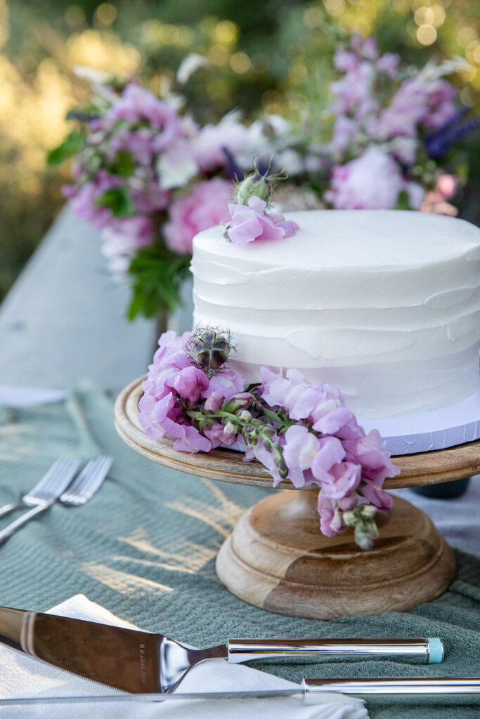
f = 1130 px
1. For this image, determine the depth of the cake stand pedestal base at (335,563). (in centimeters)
Approx. 83.7 cm
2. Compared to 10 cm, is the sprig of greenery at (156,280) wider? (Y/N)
N
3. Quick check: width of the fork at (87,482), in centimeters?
Approx. 2.2 cm
